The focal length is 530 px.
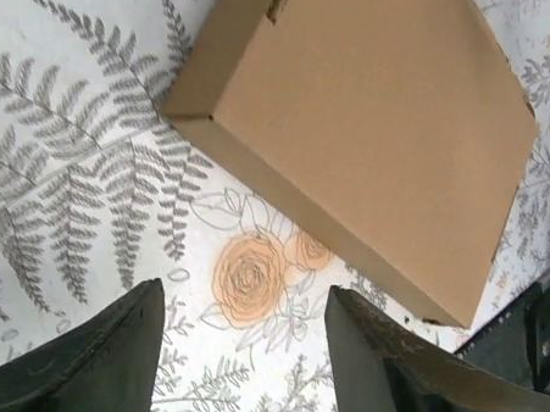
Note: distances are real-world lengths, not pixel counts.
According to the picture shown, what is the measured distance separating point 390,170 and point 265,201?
5.6 cm

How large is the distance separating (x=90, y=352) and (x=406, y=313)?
0.783 ft

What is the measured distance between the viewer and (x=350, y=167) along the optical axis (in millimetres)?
211

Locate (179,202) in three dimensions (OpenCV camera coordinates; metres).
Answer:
(-0.036, -0.001, 0.196)

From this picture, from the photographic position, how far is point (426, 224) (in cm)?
25.1

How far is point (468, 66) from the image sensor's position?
0.262 m

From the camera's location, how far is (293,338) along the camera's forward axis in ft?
0.791

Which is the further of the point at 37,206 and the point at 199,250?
the point at 199,250

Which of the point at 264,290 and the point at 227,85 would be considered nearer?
the point at 227,85

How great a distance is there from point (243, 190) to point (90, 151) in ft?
0.216

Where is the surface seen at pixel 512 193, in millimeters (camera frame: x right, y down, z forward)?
(136, -7, 306)

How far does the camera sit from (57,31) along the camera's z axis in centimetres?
16.3

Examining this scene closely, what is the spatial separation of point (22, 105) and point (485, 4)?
286mm

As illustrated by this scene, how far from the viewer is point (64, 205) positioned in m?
0.167

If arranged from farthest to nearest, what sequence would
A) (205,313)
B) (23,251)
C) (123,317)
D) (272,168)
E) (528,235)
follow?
(528,235)
(205,313)
(272,168)
(23,251)
(123,317)

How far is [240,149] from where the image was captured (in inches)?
7.16

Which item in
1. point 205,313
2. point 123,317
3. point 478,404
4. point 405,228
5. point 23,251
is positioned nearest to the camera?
point 478,404

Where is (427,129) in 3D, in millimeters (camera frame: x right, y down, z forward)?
(69, -34, 243)

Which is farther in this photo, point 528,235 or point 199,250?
point 528,235

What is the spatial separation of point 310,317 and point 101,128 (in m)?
0.131

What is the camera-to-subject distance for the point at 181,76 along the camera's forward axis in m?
0.189

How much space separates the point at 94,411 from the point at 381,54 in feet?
0.588

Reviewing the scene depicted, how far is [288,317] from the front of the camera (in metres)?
0.238
